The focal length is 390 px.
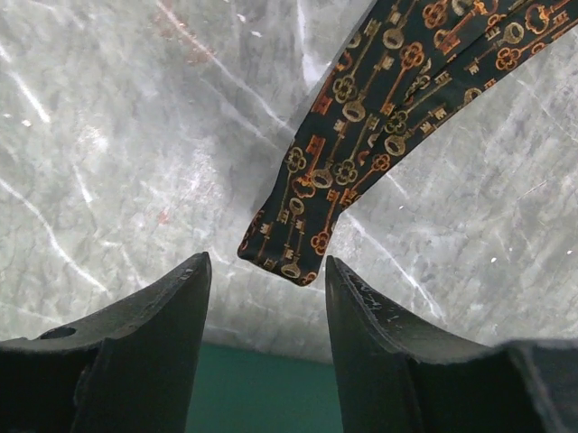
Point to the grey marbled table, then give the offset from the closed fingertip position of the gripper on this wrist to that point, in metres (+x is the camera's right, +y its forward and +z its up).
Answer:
(37, 135), offset (-0.116, 0.040, 0.058)

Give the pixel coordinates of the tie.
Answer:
(326, 171)

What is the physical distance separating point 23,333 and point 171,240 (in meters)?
0.120

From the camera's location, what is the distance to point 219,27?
0.172m

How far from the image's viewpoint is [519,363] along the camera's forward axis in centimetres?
3.5

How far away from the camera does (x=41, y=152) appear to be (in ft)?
0.633

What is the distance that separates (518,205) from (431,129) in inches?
2.86

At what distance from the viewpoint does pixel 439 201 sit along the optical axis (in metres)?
0.212

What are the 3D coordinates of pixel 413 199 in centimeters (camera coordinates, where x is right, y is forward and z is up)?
(6.7, 21.1, 0.9)

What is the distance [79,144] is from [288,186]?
10.8 cm

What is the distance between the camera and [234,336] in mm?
247

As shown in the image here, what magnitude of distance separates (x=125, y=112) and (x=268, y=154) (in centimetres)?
7.2

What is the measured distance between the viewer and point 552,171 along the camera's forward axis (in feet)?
0.679

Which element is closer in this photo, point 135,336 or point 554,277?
point 135,336

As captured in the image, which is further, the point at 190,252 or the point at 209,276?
the point at 190,252

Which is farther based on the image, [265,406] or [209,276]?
[265,406]

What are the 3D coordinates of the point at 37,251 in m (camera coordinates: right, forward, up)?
(-0.142, 0.216, -0.020)

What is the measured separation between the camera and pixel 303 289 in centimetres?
23.3

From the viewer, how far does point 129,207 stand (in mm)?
207
